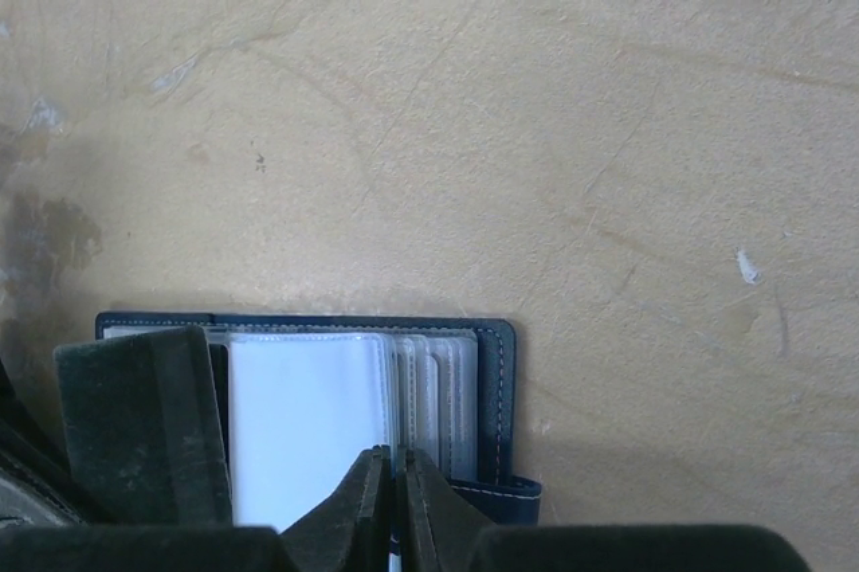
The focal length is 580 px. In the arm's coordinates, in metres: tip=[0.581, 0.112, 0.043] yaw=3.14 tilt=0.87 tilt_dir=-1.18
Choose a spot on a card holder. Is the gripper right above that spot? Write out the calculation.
Card holder: pixel (503, 496)
Going straight down, the gripper lands at: (430, 456)
Error right in the image: about 0.023 m
Error up in the image: about -0.008 m
Image right, in the arm's axes = (cos(yaw), sin(yaw)) = (cos(3.14), sin(3.14)) = (-1.000, 0.002)
Image up, in the arm's axes = (-sin(yaw), cos(yaw)) = (-0.002, -1.000)
Move = error right * image right + error up * image up = 0.023 * (-1.000, 0.002) + (-0.008) * (-0.002, -1.000) = (-0.023, 0.008) m
Goal = tip + move = (0.581, 0.112) + (-0.023, 0.008) = (0.558, 0.120) m
Length of the move = sqrt((-0.023)^2 + 0.008^2) = 0.024 m
Lined up (within 0.02 m)? 0.024 >= 0.02, so no
